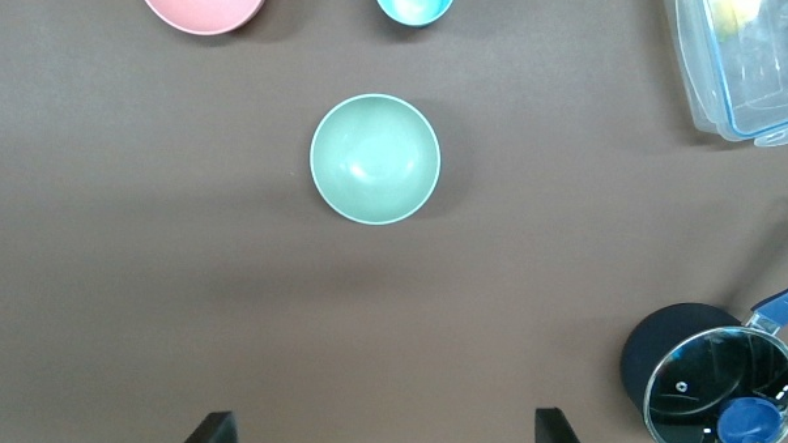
What's the distance from the claw tips to the green bowl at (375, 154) in inches?
17.2 in
